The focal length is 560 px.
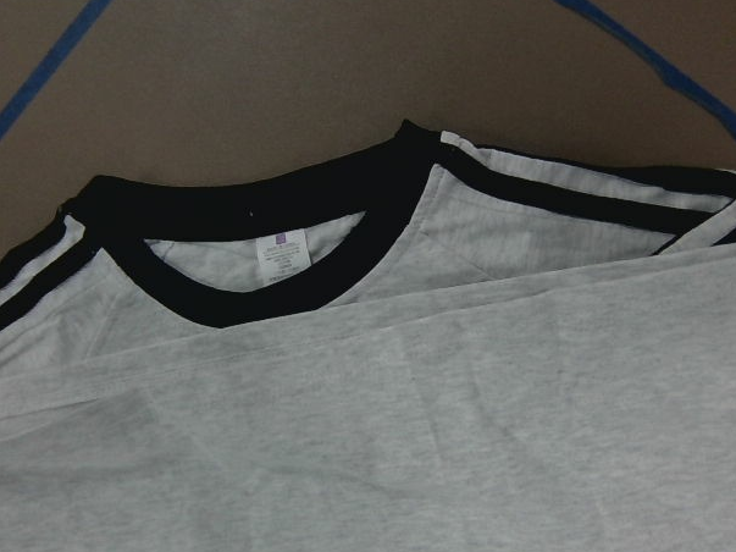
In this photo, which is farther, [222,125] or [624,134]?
[222,125]

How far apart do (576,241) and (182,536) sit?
24.3cm

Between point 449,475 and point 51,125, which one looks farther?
point 51,125

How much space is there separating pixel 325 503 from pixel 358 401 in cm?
5.2

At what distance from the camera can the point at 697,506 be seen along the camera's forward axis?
0.852 ft

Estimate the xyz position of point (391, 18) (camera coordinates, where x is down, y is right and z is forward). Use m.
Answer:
(-0.130, 0.012, 0.285)

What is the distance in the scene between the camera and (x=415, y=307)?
10.95 inches

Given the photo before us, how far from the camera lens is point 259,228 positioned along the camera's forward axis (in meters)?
0.287

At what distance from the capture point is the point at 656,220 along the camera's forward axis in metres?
0.265

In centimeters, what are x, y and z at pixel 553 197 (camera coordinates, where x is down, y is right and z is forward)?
(-3.8, 8.9, 27.1)

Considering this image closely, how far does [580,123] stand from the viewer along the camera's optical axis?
27.3 centimetres

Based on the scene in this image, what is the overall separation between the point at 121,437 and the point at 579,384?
228mm

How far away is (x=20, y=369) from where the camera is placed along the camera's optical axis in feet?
0.971

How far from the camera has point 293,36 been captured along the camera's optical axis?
0.291 m

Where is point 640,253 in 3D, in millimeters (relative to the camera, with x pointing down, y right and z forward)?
(-11, 129, 267)

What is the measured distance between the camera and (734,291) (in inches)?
10.20

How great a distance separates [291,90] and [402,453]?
190mm

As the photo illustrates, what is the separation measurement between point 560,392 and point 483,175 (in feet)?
0.364

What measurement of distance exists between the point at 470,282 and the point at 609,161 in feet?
0.290

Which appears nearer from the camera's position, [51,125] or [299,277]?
[299,277]

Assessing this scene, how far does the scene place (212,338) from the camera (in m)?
0.285
